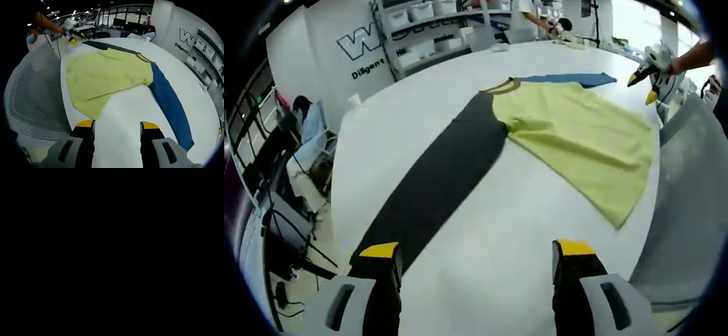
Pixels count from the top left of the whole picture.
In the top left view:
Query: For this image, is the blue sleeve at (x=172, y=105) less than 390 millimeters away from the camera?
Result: Yes
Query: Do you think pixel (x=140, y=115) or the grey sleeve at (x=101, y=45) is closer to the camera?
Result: pixel (x=140, y=115)
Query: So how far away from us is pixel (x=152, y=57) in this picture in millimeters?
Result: 449
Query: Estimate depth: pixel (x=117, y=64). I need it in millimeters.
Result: 307
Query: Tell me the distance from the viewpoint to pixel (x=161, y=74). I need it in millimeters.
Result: 304
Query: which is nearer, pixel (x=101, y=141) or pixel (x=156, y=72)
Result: pixel (x=101, y=141)
